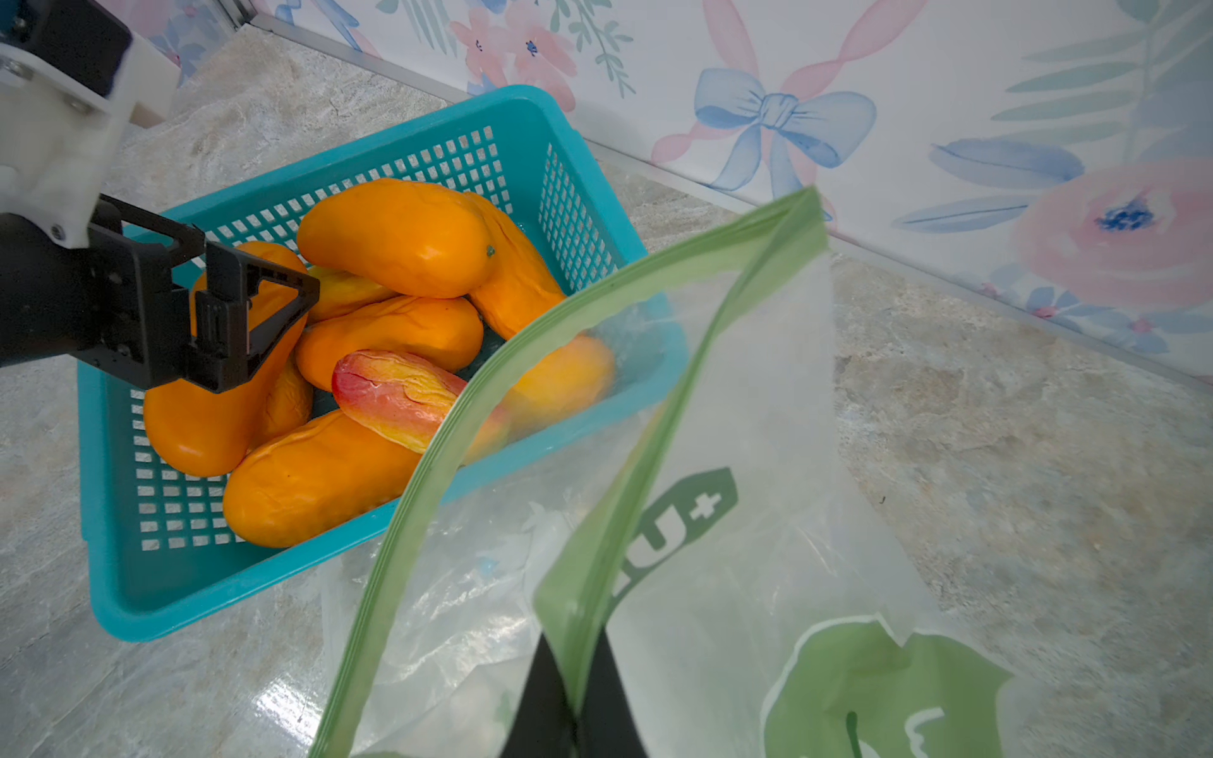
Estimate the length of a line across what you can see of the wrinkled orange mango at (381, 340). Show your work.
Actual size ~ 14.7 cm
Edge pixels: (296, 354), (482, 325)
Apparent size = sqrt((482 - 296)**2 + (354 - 325)**2) = 188 px
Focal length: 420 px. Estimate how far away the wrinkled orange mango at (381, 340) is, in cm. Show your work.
Distance from the camera = focal length * actual size / apparent size = 420 * 14.7 / 188 = 32.8 cm
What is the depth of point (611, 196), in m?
0.301
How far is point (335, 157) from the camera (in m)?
0.321
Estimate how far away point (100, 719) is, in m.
0.291
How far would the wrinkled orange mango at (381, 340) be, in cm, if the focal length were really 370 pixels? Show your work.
Distance from the camera = focal length * actual size / apparent size = 370 * 14.7 / 188 = 28.9 cm
